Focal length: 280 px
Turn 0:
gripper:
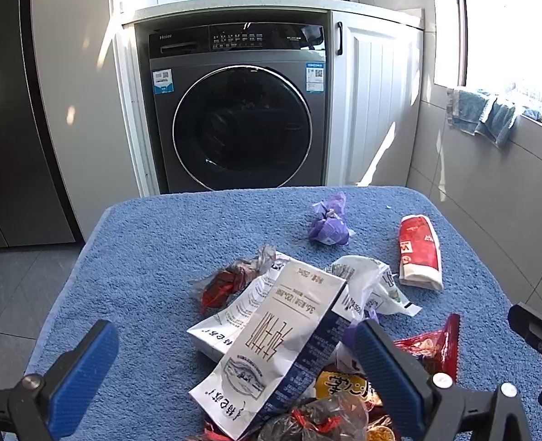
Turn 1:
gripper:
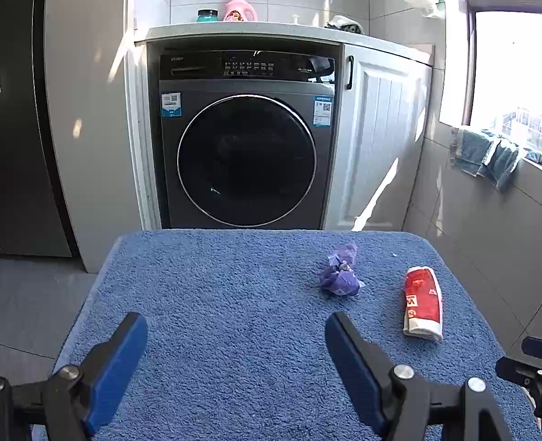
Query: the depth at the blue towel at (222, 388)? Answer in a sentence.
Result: The blue towel at (222, 388) appears at a camera distance of 23.5 cm.
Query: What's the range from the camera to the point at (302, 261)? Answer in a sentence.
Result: The estimated depth of the point at (302, 261) from the camera is 42.6 cm.
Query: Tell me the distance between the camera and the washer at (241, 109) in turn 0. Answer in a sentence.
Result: From the lens, the washer at (241, 109) in turn 0 is about 87.8 cm away.
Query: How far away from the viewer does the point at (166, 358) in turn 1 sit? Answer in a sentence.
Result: Seen from the camera, the point at (166, 358) in turn 1 lies at a depth of 25.5 cm.
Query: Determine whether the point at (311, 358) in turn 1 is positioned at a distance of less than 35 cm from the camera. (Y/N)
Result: Y
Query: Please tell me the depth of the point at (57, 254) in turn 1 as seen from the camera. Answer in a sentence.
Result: The image puts the point at (57, 254) in turn 1 at a depth of 101.4 cm.
